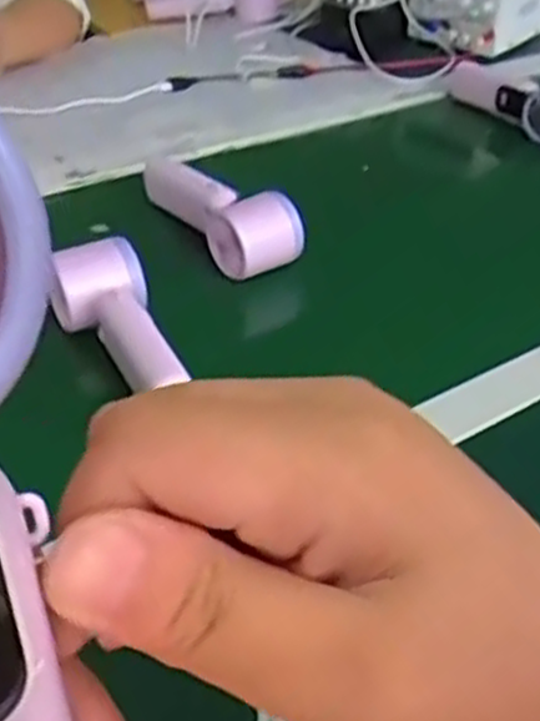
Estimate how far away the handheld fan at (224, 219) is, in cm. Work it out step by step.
Endpoints: (146, 195), (305, 241)
Physical span ≈ 13.2 cm
Apparent span = √((305 − 146)² + (241 − 195)²) = 166 px
Focal length ≈ 920 px
Distance from the camera = focal length × physical span ÷ apparent span = 920 × 13.2 ÷ 166 = 73.2 cm
